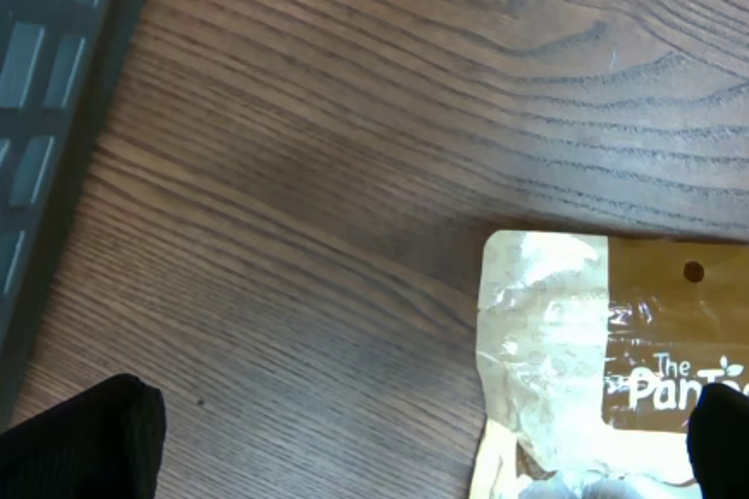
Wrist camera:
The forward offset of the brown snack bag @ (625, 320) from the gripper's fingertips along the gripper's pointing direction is 8.2 centimeters.
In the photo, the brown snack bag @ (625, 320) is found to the right of the gripper.
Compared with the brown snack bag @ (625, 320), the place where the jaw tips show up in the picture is lower.
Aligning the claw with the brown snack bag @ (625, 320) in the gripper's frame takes 7.1 centimeters to the right and 4.4 centimeters down.
